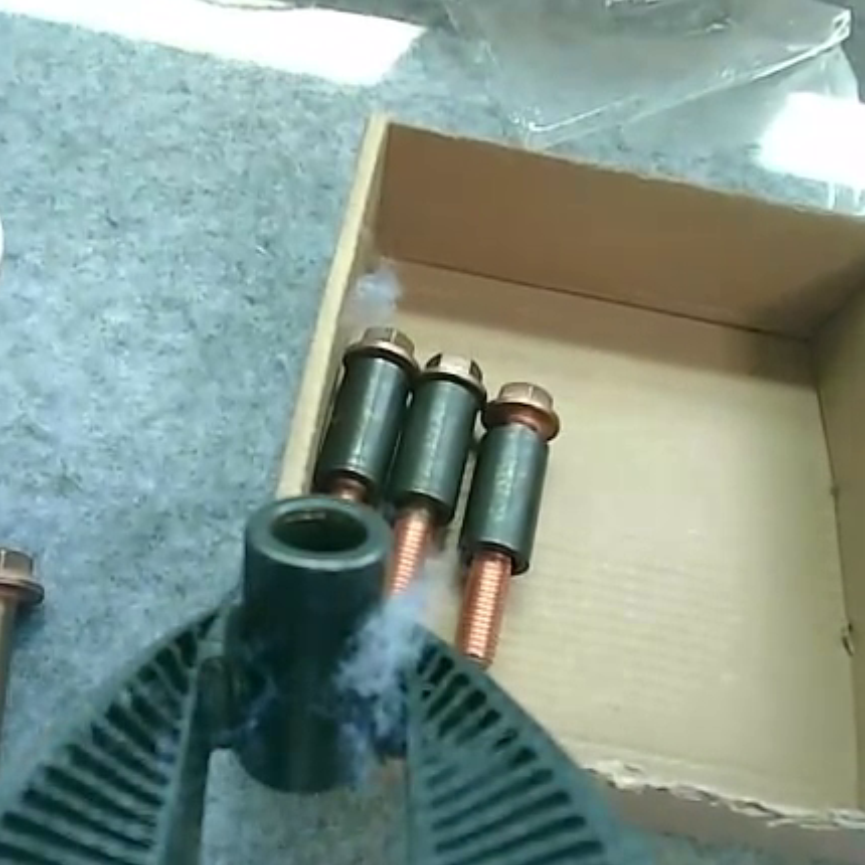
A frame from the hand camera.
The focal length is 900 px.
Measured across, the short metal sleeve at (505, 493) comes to 0.017 meters.
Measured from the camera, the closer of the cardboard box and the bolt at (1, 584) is the bolt.
